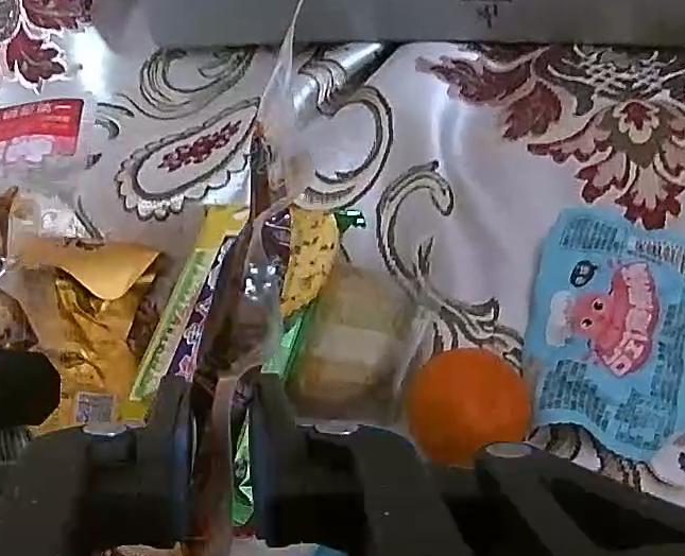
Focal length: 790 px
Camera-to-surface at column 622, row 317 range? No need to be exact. 253 mm
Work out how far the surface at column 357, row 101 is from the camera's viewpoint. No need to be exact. 323 mm
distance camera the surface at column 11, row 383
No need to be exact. 150 mm
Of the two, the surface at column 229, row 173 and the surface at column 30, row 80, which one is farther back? The surface at column 30, row 80
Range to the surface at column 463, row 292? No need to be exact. 275 mm
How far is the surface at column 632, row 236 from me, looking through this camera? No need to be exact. 274 mm
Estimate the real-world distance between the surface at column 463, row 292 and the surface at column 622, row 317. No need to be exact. 57 mm
